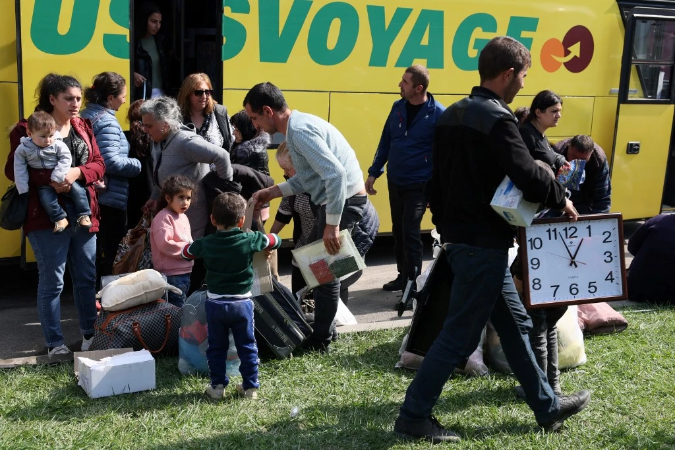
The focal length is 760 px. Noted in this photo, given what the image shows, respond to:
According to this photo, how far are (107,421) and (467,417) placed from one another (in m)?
1.87

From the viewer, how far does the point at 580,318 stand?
5430mm

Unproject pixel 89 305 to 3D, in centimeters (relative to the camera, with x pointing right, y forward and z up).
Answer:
(-165, 505, -54)

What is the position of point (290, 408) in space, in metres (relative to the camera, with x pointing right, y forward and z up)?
(-0.25, 4.09, -0.99)

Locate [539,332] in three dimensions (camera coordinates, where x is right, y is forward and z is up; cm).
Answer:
(106, 399, -57)

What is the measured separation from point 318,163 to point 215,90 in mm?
2569

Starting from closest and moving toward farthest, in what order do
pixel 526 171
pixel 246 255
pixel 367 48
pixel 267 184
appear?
pixel 526 171 < pixel 246 255 < pixel 267 184 < pixel 367 48

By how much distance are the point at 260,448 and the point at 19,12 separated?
3848 mm

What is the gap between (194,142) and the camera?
5277 mm

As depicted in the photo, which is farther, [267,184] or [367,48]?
[367,48]

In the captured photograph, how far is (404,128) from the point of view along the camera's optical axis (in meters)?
6.51

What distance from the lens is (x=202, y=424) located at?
152 inches

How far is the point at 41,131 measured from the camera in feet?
14.8

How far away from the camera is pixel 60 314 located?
5926 millimetres

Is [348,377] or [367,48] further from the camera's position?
[367,48]

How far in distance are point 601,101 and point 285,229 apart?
3.90 m

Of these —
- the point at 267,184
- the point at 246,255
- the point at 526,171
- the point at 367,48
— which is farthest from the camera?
the point at 367,48

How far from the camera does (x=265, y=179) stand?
5.72 meters

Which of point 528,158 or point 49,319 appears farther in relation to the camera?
point 49,319

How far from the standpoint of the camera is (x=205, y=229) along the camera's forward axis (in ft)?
18.6

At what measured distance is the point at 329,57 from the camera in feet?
23.0

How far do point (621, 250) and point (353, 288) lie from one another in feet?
10.9

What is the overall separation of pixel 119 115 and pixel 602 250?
4.01 metres
